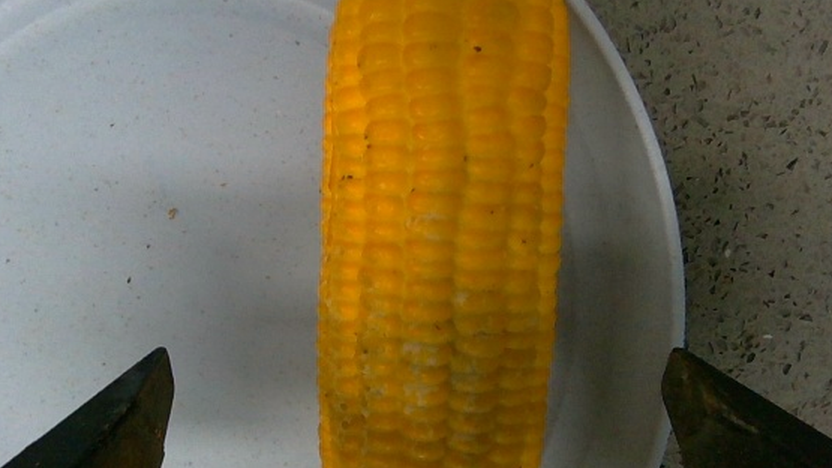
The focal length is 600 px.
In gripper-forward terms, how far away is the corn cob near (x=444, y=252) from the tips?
0.4 in

